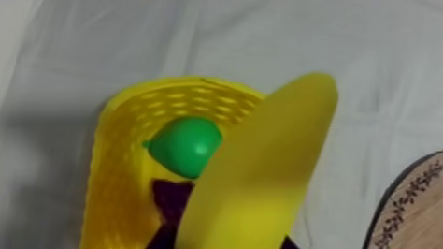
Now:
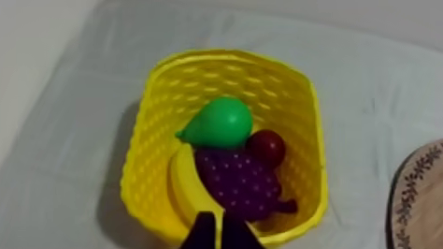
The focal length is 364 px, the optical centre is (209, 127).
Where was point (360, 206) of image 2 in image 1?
[339, 231]
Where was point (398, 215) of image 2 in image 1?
[376, 247]
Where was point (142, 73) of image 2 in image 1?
[108, 57]
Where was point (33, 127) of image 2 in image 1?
[3, 136]
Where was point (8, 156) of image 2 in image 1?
out of view
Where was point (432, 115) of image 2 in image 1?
out of view
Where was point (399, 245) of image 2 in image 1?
out of view
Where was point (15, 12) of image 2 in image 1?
out of view
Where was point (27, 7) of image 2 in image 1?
out of view
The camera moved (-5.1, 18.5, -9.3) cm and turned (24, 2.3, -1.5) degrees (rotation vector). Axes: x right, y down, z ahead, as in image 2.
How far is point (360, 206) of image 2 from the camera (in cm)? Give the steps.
Same point in image 1: (339, 231)
Lens distortion: too large to triangulate
Depth by eye ≈ 41.4 cm
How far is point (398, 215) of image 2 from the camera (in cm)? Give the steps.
Same point in image 1: (376, 247)
Lens distortion: too large to triangulate
Depth by eye ≈ 39.3 cm
